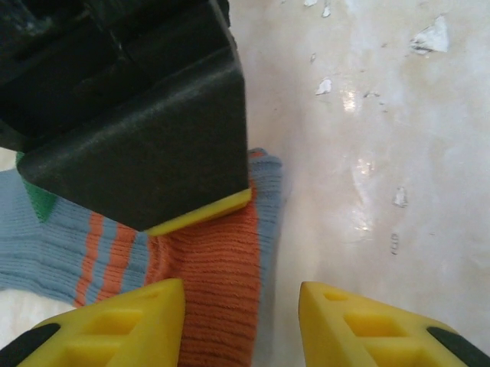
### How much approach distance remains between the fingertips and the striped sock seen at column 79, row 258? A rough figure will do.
approx. 0.05 metres

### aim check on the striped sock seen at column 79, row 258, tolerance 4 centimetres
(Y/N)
N

